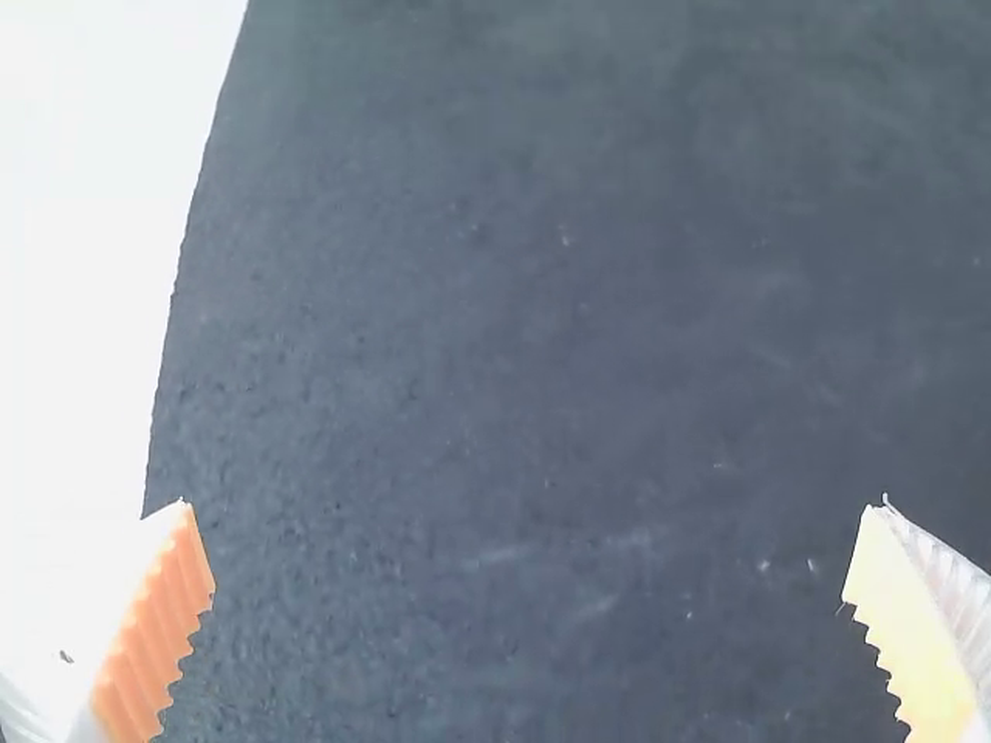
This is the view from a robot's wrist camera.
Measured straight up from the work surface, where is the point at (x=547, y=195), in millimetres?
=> 0mm
